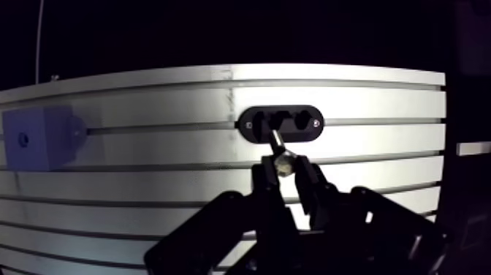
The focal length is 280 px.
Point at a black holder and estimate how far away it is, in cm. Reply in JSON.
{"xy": [310, 132], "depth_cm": 32.6}
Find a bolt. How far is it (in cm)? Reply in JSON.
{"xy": [279, 148], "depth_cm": 18.7}
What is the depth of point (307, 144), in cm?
34.2
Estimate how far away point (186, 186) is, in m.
0.35
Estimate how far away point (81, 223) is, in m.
0.35
